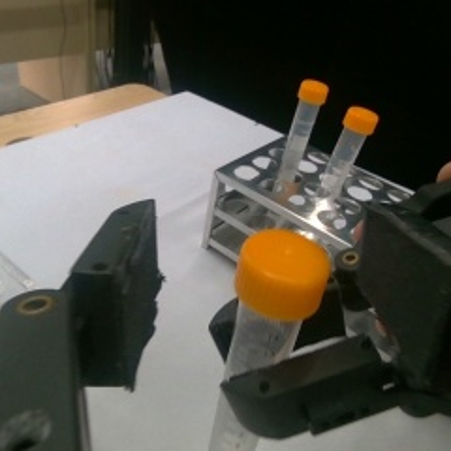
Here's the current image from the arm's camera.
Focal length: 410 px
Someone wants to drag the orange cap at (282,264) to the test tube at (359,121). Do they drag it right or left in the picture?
right
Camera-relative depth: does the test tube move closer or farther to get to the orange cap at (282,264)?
closer
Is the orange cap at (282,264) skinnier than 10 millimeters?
no
